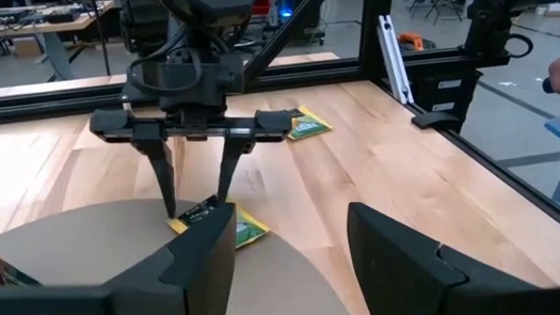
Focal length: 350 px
Question: How far is the point at column 47, row 24 from where the picture was taken?
Answer: It's about 150.6 centimetres away.

Question: Depth-wise, which is further back, the point at column 44, row 27 or the point at column 348, row 253?
Answer: It's the point at column 44, row 27.

Question: If you measured straight from the point at column 348, row 253 to the point at column 44, row 27 with a ruler, what would you get?
Answer: About 176.9 centimetres.

Question: Give the depth of the point at column 450, row 16 relative to the camera.
Answer: 402.8 centimetres, roughly.

